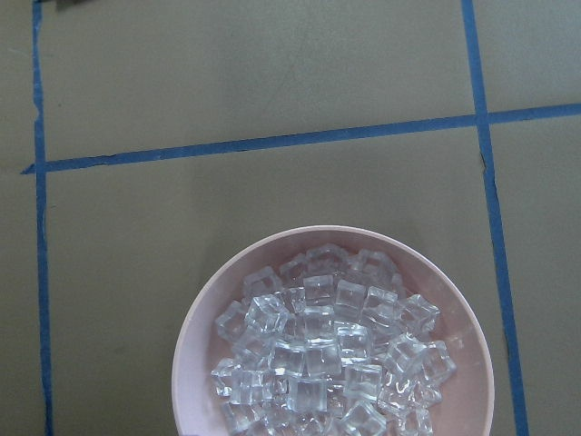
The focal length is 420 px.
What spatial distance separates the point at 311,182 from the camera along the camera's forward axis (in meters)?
0.37

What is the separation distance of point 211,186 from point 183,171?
3.0 centimetres

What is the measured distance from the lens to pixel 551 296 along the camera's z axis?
1.153 ft

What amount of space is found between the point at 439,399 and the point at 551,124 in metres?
0.25

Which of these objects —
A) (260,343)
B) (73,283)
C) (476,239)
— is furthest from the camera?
(73,283)

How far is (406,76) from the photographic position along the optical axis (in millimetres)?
376

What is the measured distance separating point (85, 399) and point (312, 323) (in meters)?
0.23

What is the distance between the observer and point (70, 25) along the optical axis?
15.93 inches

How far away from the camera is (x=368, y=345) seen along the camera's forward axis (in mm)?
305

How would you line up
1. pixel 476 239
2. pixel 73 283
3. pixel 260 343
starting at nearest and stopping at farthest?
1. pixel 260 343
2. pixel 476 239
3. pixel 73 283

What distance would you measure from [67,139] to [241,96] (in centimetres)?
16.9

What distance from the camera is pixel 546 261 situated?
35.4 centimetres

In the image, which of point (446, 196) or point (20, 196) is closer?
point (446, 196)

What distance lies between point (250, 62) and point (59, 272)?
10.29 inches

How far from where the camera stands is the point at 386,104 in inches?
14.77

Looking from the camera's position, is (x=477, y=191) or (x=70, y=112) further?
(x=70, y=112)

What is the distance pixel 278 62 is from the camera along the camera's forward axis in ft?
1.27

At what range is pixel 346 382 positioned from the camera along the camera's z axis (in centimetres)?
30.5

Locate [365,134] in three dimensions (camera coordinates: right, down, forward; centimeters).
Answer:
(6.6, -7.3, 37.4)

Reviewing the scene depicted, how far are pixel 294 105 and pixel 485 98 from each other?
0.551 ft

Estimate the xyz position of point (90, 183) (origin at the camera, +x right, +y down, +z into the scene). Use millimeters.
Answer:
(-187, -31, 390)

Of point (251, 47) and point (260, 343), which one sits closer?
point (260, 343)

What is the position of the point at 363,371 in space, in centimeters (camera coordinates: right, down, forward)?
(5.2, 11.3, 30.4)
